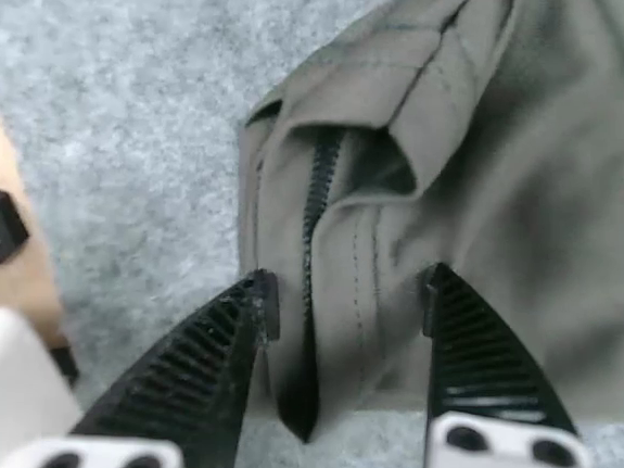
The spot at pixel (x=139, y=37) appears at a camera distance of 10.1 cm.
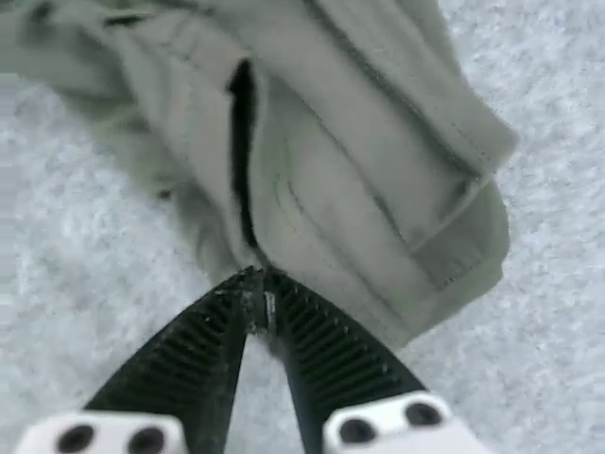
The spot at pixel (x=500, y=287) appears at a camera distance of 19.2 cm.
